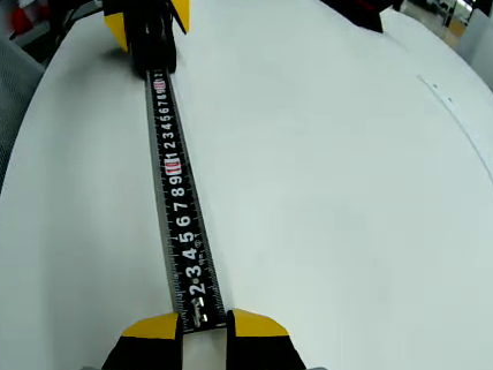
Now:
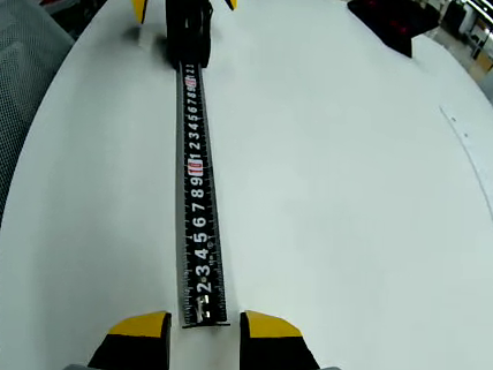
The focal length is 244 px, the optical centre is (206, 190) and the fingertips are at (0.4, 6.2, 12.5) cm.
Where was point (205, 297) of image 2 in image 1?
[199, 299]
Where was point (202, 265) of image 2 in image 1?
[192, 266]
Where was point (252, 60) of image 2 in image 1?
[222, 59]
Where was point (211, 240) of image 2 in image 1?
[198, 238]
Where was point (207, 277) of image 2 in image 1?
[199, 277]
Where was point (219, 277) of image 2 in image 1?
[211, 276]
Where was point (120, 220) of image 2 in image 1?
[105, 233]
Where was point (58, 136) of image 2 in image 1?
[37, 162]
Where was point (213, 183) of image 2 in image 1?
[193, 180]
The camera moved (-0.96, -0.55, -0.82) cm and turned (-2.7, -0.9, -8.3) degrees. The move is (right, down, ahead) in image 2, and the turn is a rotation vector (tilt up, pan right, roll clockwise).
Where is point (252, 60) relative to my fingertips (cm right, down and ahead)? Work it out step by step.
Match in image 1: (222, 59)
Lens distortion: too large to triangulate
Estimated depth ≈ 23.3 cm
Right of the camera ≈ 5.0 cm
Down from the camera ≈ -13.9 cm
From the fingertips = (right, down, depth) - fingertips = (5.0, -13.9, 23.3) - (0.4, 6.2, 12.5) = (4.6, -20.1, 10.8) cm
Would the fingertips close on that exact spot? no
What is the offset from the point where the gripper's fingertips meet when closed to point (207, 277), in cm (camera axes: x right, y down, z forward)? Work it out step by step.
Match in image 1: (199, 277)
Lens distortion: too large to triangulate
Estimated depth ≈ 13.2 cm
Right of the camera ≈ 0.1 cm
Down from the camera ≈ 4.9 cm
From the fingertips = (right, down, depth) - fingertips = (0.1, 4.9, 13.2) - (0.4, 6.2, 12.5) = (-0.3, -1.3, 0.7) cm
Would the fingertips close on that exact spot? maybe
